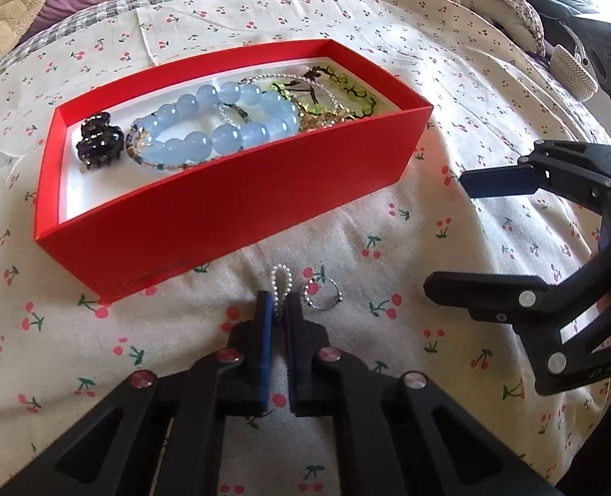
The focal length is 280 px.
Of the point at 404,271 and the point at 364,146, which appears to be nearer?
the point at 364,146

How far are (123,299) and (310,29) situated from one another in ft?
1.03

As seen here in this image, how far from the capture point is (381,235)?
144 millimetres

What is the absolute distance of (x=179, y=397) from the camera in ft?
0.21

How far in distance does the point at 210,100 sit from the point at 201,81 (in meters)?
0.02

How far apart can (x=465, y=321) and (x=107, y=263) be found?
0.529 ft

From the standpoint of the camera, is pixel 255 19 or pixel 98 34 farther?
pixel 255 19

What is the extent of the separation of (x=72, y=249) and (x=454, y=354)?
16.7cm

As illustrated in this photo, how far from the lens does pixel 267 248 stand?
0.422 ft

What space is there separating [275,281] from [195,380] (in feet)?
0.21

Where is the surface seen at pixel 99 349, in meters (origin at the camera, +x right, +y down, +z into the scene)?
(-0.083, 0.044, 0.086)

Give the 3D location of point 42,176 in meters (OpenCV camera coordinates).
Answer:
(-0.097, -0.025, 0.066)

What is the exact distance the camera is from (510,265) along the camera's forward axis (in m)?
0.14

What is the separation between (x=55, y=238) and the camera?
0.197 ft

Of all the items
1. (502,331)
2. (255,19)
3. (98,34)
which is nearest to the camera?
(502,331)

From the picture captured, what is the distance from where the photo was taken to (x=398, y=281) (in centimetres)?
13.5

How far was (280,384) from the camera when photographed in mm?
103

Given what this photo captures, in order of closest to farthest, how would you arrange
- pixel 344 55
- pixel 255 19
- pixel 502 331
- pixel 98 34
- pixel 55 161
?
pixel 55 161, pixel 502 331, pixel 344 55, pixel 98 34, pixel 255 19

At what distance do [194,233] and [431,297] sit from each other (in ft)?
0.34

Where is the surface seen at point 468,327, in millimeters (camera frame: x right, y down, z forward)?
(83, 40, 119)

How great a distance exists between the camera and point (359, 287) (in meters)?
0.13

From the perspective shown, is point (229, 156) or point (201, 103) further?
point (201, 103)

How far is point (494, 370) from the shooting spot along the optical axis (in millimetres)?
103
